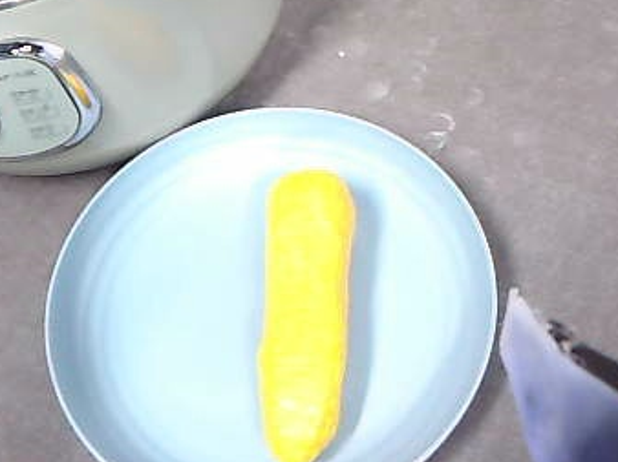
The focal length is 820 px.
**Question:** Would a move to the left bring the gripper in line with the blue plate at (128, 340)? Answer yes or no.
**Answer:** yes

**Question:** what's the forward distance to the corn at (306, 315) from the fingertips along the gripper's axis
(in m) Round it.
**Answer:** 0.18 m

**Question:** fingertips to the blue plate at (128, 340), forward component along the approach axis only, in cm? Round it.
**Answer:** 21 cm

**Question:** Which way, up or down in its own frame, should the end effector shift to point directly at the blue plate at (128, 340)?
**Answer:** down

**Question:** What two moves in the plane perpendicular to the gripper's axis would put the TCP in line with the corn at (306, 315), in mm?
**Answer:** 29 mm right; 104 mm down

